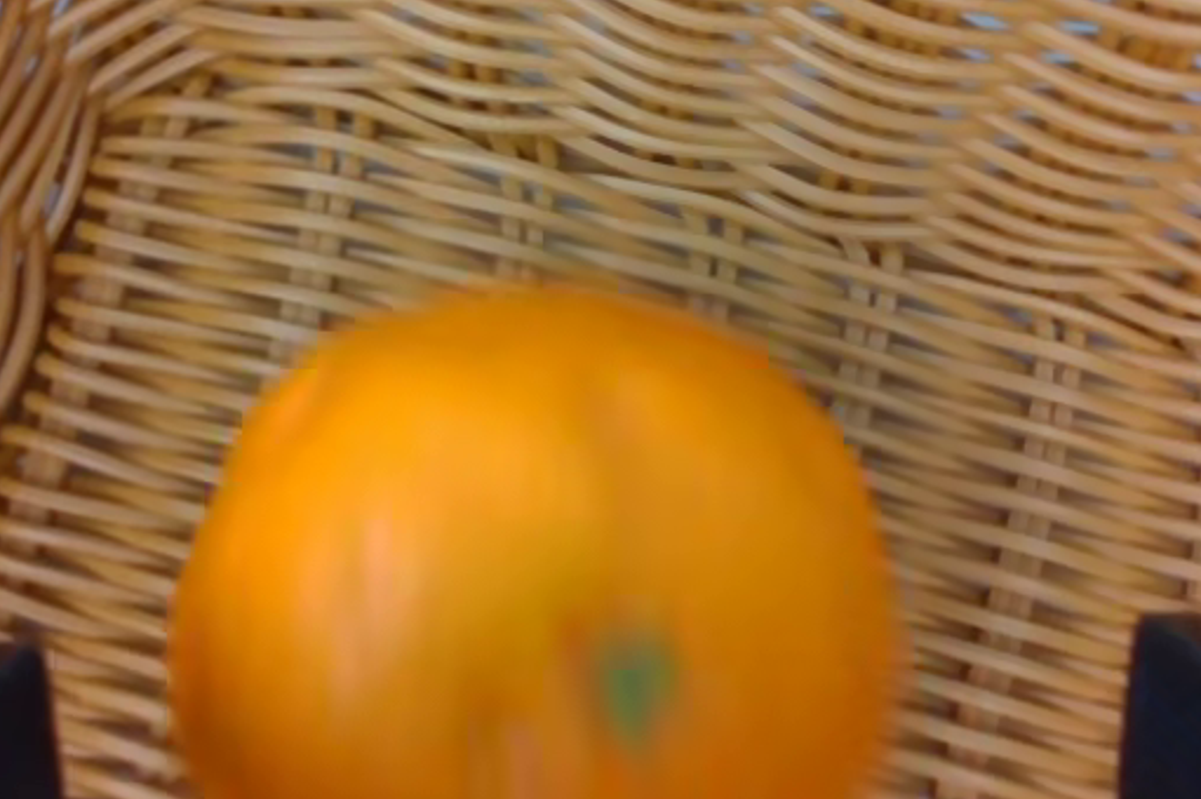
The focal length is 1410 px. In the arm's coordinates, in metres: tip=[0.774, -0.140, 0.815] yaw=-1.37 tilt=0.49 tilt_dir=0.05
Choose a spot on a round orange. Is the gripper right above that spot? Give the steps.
Round orange: pixel (534, 623)
Spot straight below the gripper: (564, 661)
Offset right in the picture ≈ -0.003 m
Offset up in the picture ≈ 0.005 m
Picture right, in the arm's axes = (cos(yaw), sin(yaw)) = (cos(-1.37), sin(-1.37)) = (0.199, -0.980)
Picture up, in the arm's axes = (-sin(yaw), cos(yaw)) = (0.980, 0.199)
Move = offset right · picture right + offset up · picture up = -0.003 · (0.199, -0.980) + 0.005 · (0.980, 0.199) = (0.004, 0.004) m
Goal = tip + move = (0.774, -0.140) + (0.004, 0.004) = (0.778, -0.136) m
Distance to move = √(0.004² + 0.004²) = 0.006 m
Lined up (within 0.02 m)? 0.006 < 0.02, so yes
